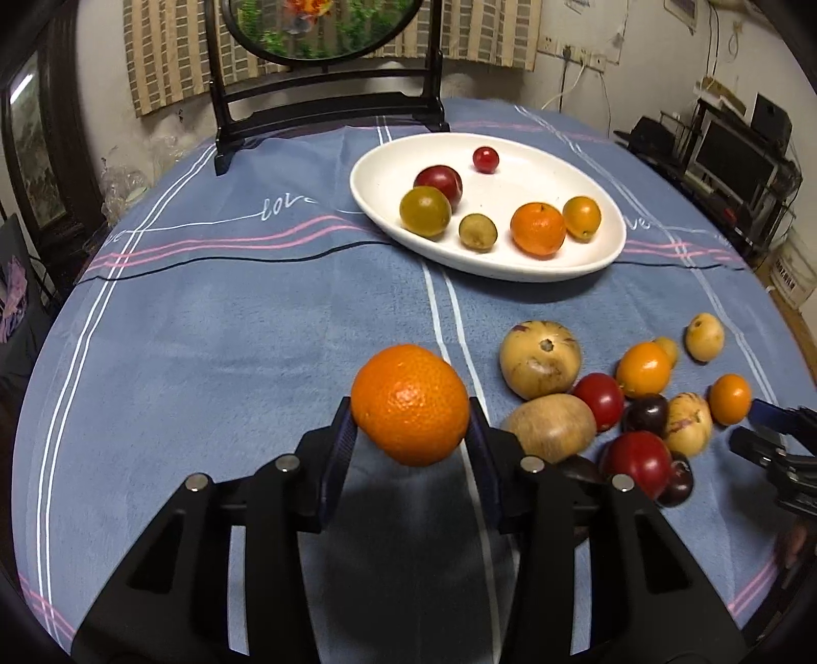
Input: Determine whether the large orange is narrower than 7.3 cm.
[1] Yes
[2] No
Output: 1
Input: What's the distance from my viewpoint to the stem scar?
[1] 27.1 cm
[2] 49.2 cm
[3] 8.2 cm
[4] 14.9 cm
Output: 4
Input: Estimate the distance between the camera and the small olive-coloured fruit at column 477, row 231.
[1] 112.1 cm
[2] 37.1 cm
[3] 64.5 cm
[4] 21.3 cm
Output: 4
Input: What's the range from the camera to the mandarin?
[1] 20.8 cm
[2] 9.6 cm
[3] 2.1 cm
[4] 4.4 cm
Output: 1
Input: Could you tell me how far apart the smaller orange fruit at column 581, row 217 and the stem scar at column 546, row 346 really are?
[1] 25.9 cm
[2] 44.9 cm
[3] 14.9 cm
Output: 3
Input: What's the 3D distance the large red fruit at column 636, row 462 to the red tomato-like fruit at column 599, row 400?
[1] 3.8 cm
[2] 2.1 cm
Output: 1
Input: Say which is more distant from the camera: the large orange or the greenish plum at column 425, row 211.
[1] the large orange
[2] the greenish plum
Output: 2
